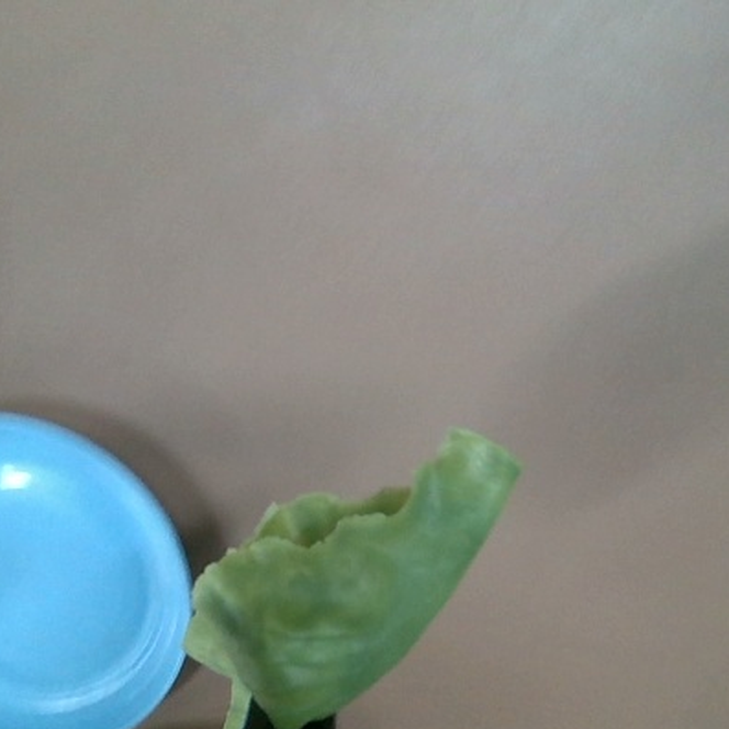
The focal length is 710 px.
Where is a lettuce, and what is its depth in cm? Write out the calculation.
Position in the image: (349, 599)
Edge pixels: (283, 505), (414, 644)
Span in the image = √((414 - 283)² + (644 - 505)²) = 191 px
Real span ≈ 4.0 cm
Distance from the camera = focal length · real span / span in the image = 710 · 4.0 / 191 = 14.9 cm
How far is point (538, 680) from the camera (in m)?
0.404
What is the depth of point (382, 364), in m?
0.360
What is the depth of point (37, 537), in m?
0.380
